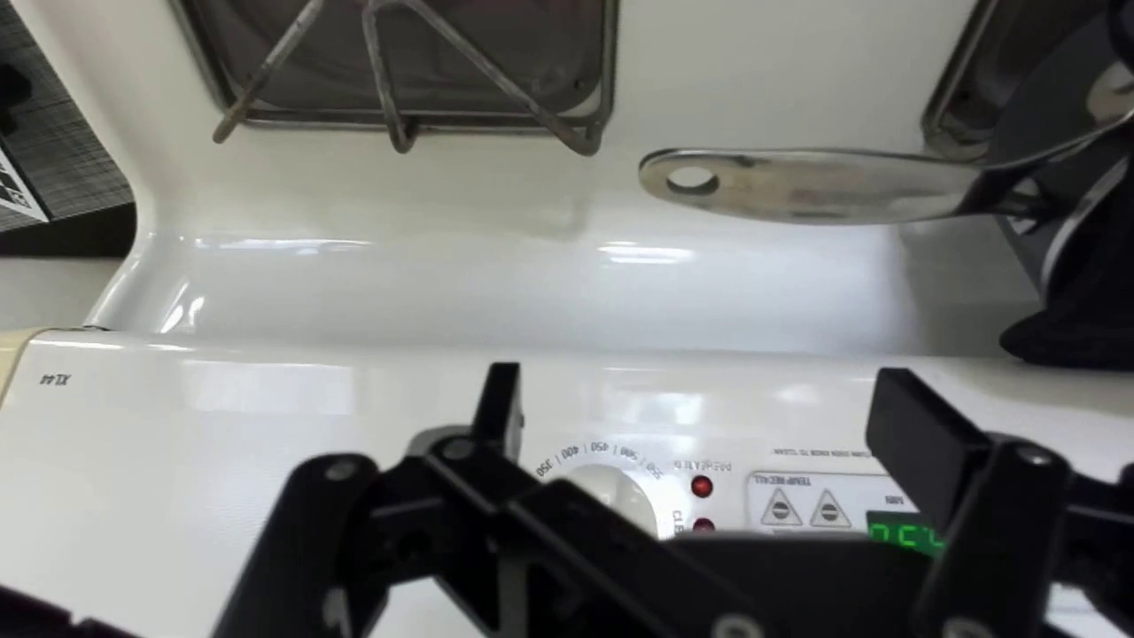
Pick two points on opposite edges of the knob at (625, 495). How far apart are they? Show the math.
Physical size ≈ 3.7 cm
Edge pixels: (581, 466), (655, 515)
Apparent size = √((655 − 581)² + (515 − 466)²) = 89 px
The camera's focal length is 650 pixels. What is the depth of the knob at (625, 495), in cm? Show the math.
Depth = focal length × physical size / apparent size = 650 × 3.7 / 89 = 27.0 cm
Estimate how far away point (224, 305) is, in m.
0.403
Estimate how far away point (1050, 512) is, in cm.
9.3
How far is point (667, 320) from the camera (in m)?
0.394
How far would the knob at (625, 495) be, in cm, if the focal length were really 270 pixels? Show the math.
Depth = focal length × physical size / apparent size = 270 × 3.7 / 89 = 11.2 cm
